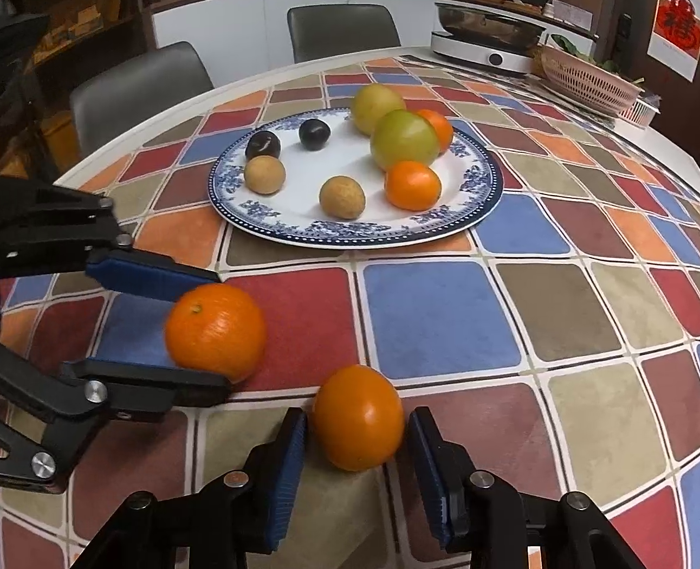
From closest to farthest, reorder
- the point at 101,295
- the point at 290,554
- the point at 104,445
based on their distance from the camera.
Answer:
the point at 290,554, the point at 104,445, the point at 101,295

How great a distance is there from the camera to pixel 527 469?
0.342 ft

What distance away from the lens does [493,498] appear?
2.47 inches

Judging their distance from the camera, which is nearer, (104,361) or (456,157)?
(104,361)

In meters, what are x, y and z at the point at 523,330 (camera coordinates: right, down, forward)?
(0.086, 0.021, 0.148)

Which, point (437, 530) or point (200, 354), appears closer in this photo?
point (437, 530)

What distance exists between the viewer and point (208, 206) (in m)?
0.221

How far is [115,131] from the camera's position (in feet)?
2.010

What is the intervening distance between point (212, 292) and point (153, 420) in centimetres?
5.0

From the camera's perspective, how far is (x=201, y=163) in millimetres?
269

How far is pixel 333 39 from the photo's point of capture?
2.396 ft

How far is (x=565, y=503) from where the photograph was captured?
0.057 meters

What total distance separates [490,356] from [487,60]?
683 mm

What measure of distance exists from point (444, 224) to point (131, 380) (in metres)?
0.164

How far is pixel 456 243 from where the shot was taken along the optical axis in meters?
0.188

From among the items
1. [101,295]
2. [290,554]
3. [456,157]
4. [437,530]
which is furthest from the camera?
[456,157]

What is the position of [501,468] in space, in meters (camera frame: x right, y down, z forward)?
(0.060, 0.070, 0.106)

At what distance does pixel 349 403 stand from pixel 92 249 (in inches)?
4.56

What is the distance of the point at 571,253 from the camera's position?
7.37 inches

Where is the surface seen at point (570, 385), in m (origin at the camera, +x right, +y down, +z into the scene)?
(0.104, 0.044, 0.128)

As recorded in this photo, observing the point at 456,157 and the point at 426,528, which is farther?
the point at 456,157

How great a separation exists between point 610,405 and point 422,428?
107 millimetres

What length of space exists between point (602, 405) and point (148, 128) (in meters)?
0.562
